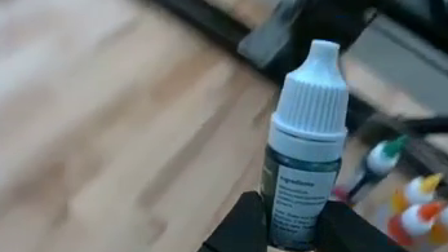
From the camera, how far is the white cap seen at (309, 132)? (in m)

0.088

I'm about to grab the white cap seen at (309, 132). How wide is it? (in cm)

1.4

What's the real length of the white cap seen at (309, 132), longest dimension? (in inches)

1.0

